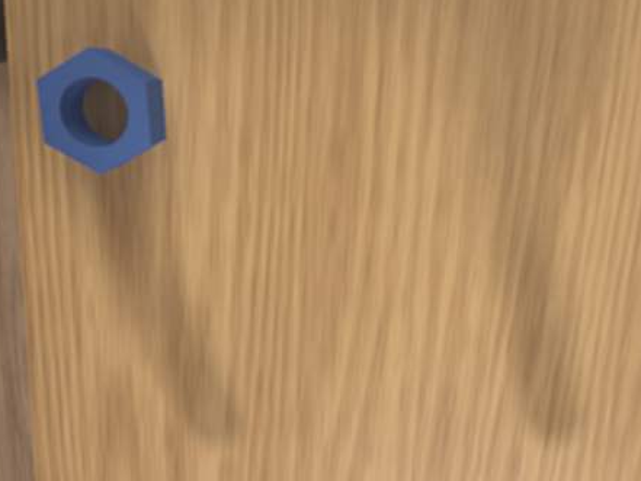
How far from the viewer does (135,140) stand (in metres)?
0.130

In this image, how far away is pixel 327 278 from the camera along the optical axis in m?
0.144

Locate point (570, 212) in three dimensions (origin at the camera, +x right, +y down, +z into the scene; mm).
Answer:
(50, -6, 137)

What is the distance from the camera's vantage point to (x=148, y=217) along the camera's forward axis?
14.4cm

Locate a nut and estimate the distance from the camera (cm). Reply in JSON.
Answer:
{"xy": [71, 118], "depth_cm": 13.5}

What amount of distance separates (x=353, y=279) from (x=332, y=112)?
0.112ft

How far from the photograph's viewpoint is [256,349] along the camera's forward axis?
0.491 ft

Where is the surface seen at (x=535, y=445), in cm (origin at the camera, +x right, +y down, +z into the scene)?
(4.8, 4.6, 15.0)

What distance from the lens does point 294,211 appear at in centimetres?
14.2

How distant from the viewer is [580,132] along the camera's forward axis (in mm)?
133

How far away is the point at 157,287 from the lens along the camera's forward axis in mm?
148

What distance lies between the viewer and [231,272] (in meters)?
0.146
